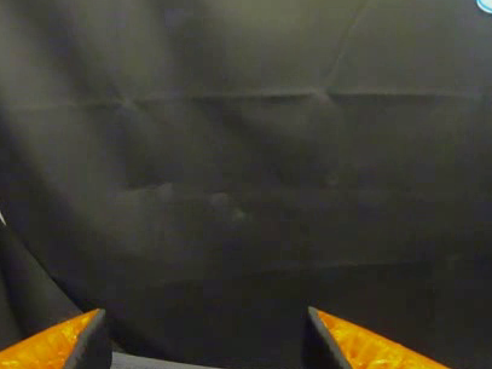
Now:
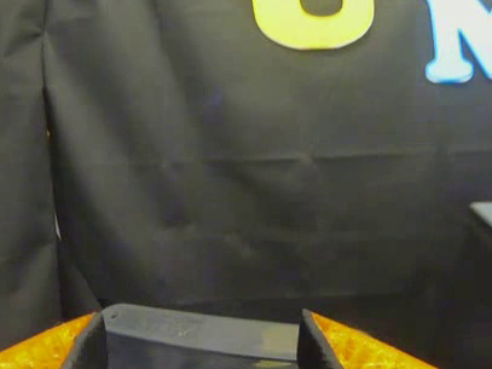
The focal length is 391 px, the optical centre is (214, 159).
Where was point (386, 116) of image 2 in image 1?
[427, 48]
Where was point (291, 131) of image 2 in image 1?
[304, 59]
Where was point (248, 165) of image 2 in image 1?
[243, 105]
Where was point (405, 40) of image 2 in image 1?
out of view
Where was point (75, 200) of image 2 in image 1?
[6, 160]
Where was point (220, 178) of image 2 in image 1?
[203, 123]
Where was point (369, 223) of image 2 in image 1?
[396, 184]
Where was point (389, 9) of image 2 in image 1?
out of view
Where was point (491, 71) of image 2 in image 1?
out of view
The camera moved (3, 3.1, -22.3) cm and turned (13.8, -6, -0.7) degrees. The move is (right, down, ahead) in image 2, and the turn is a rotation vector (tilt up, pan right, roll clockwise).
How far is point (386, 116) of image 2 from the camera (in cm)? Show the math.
In image 1: (427, 48)
Lens distortion: too large to triangulate
Depth by eye ~ 70.7 cm
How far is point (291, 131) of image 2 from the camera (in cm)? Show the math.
In image 1: (304, 59)
Lens distortion: too large to triangulate
Depth by eye ~ 73.9 cm
